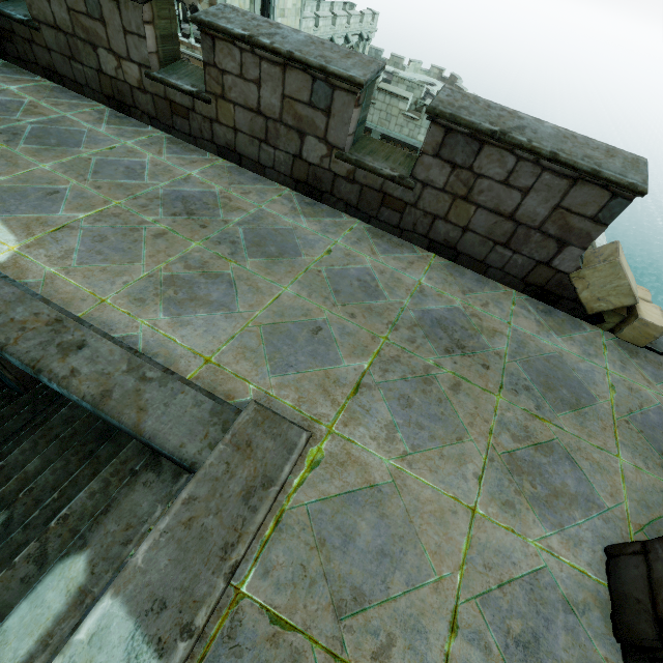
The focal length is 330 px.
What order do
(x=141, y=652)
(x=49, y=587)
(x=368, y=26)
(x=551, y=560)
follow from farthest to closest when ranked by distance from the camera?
(x=368, y=26) → (x=551, y=560) → (x=49, y=587) → (x=141, y=652)

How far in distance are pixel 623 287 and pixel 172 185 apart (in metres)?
5.88

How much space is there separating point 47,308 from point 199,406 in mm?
1651

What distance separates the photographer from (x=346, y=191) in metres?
4.74

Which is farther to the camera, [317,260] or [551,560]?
[317,260]

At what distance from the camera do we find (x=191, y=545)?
201 cm

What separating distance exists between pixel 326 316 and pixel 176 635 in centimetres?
265

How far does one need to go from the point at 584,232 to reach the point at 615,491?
8.96ft

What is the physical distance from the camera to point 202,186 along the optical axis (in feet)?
15.3

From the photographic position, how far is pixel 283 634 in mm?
1919

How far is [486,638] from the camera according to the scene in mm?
2096

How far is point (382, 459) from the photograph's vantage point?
270 centimetres

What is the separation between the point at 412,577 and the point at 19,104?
26.1ft

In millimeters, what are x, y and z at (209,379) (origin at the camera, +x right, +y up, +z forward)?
(-1041, -412, 2836)

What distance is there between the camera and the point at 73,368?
8.44 feet

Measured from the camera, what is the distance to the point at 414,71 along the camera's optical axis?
51781mm

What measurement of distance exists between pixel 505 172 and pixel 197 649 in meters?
4.87

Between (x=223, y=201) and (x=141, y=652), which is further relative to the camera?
(x=223, y=201)

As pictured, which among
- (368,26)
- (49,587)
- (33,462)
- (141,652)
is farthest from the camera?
(368,26)

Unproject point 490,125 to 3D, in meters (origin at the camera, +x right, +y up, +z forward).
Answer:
(1.72, 2.22, 3.58)

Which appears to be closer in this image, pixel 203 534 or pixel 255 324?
pixel 203 534

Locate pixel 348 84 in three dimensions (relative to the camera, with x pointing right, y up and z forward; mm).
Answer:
(201, 2903, 3895)

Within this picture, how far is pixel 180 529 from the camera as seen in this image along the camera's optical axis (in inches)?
80.6
